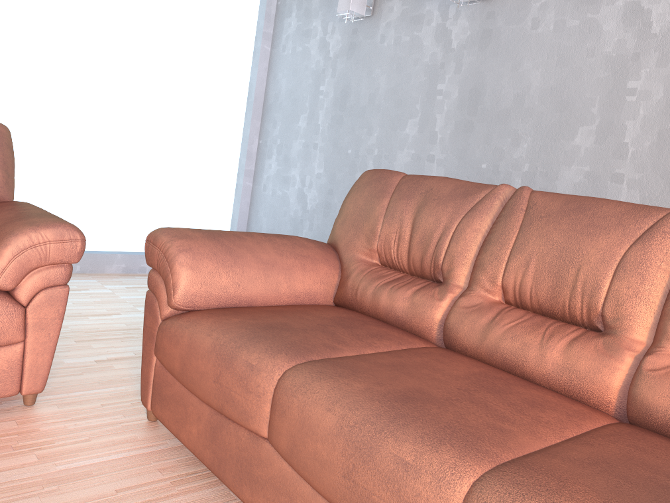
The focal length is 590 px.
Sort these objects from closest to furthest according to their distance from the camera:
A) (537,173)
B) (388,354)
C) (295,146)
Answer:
(388,354) < (537,173) < (295,146)

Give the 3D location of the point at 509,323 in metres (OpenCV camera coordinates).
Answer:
(0.49, 0.20, 1.64)

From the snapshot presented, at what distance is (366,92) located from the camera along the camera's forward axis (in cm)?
372

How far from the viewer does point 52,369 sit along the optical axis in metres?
2.29

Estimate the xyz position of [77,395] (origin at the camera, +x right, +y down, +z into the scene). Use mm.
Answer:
(-917, 513, 2093)

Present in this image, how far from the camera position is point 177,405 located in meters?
1.78

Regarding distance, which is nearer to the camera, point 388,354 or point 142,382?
point 388,354

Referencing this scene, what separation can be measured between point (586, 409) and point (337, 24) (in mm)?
3227

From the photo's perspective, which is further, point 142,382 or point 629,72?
point 629,72

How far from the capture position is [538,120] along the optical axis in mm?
2817

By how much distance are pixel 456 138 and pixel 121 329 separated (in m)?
2.00

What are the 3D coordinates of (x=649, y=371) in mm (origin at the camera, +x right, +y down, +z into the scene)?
(728, 278, 1357)

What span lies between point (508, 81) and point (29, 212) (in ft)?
7.39

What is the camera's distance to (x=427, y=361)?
1572 mm

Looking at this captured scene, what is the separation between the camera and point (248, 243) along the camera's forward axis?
6.72 feet

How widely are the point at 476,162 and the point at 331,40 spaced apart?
1.54m

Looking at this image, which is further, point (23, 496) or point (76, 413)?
point (76, 413)

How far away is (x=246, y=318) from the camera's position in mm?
1740

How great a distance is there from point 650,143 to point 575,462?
180cm

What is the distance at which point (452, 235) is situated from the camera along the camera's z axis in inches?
75.2

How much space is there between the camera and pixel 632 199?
8.14 feet

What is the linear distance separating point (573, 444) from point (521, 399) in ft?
0.68

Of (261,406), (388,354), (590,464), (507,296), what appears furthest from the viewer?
(507,296)
